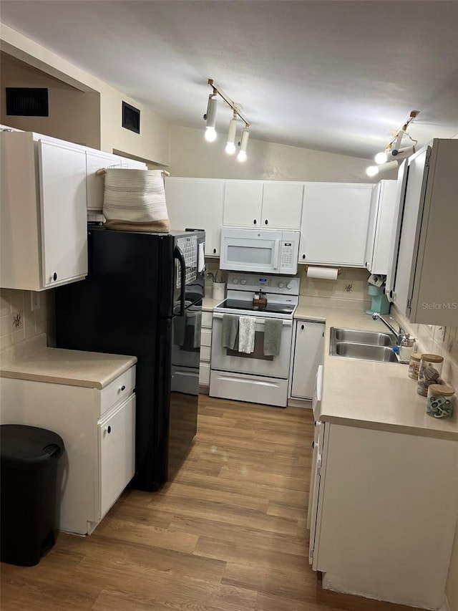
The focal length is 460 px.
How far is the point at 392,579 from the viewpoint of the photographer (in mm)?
2123

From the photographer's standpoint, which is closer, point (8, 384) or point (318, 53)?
point (318, 53)

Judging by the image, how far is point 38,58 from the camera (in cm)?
254

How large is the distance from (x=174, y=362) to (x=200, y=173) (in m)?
2.59

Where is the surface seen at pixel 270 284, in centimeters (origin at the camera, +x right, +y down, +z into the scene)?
(42, -22, 468)

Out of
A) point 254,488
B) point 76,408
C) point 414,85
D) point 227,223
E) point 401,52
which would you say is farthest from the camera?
point 227,223

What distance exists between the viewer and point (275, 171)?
463 cm

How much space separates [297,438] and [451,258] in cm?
226

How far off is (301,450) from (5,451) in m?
2.12

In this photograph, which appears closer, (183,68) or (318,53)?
(318,53)

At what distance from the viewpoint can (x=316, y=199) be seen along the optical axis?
4.23 meters

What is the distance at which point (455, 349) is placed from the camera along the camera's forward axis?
7.36ft

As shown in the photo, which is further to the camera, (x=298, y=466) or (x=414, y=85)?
(x=298, y=466)

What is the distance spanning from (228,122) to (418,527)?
10.7 ft

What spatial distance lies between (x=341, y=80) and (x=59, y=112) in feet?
7.19

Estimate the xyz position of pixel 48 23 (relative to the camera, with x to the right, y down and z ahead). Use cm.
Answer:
(-85, -133, 217)

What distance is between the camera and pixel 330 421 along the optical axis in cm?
204

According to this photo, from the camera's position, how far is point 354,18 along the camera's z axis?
4.48 ft

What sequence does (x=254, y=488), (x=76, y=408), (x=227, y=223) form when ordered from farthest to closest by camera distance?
(x=227, y=223)
(x=254, y=488)
(x=76, y=408)

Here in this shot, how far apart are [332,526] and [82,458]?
1.26 m

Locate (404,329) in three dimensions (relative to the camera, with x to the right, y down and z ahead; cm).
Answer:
(133, 18, 349)

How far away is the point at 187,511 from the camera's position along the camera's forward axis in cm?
270

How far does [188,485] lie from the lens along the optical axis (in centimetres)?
295
